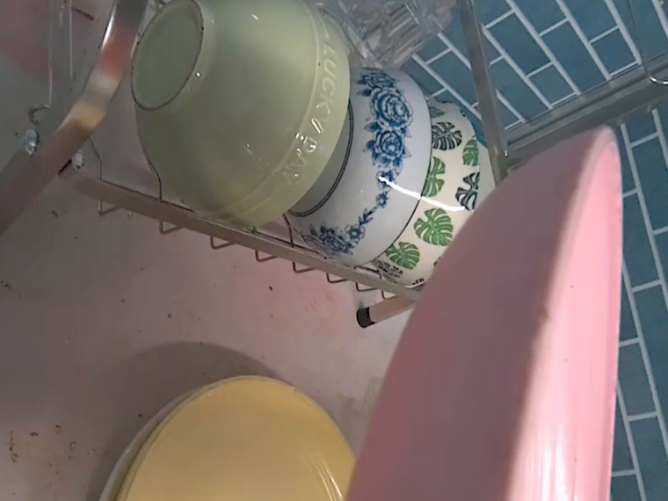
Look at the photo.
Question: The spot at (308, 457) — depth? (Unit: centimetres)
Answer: I'd say 37.8 cm.

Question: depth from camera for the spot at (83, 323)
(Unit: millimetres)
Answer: Looks like 317 mm.

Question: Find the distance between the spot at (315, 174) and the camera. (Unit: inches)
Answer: Roughly 11.6 in.

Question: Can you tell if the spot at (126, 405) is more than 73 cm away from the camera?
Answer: no

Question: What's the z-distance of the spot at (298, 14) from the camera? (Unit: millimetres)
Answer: I'd say 287 mm.

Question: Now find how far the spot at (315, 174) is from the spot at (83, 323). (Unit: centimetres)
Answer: About 14.6 cm.

